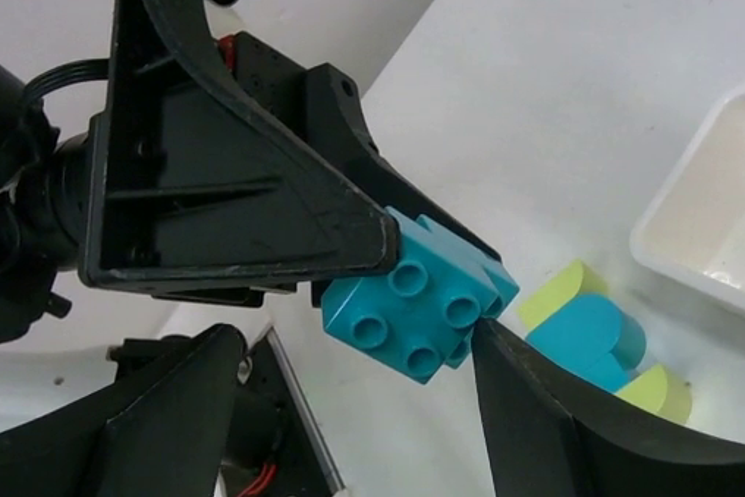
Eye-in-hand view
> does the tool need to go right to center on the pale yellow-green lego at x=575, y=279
yes
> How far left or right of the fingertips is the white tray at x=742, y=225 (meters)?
0.19 right
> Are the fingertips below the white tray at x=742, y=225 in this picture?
yes
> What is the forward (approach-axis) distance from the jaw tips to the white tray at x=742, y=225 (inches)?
5
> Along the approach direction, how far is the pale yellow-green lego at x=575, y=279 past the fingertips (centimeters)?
11
